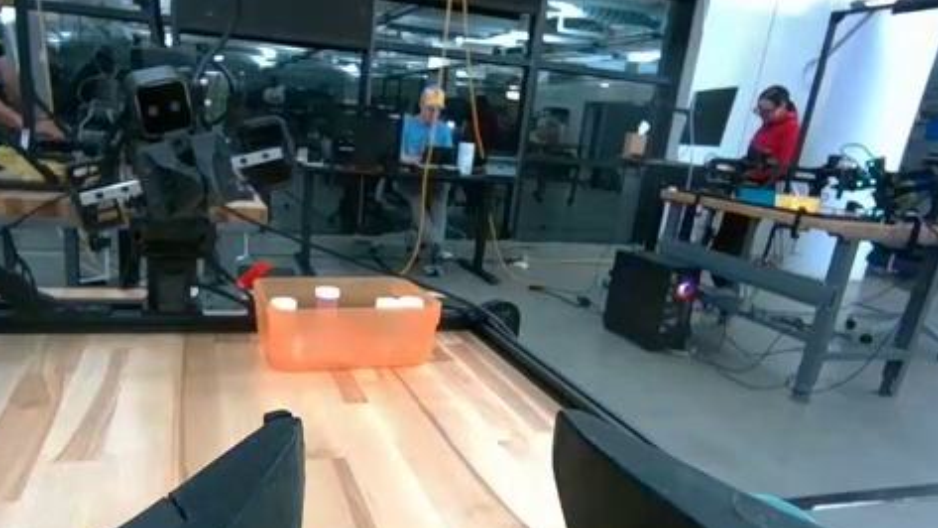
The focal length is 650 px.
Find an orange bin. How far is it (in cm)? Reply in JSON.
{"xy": [353, 334], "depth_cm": 65.0}
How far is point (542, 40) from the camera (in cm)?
491.2
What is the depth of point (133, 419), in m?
0.521
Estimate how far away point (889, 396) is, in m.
3.039
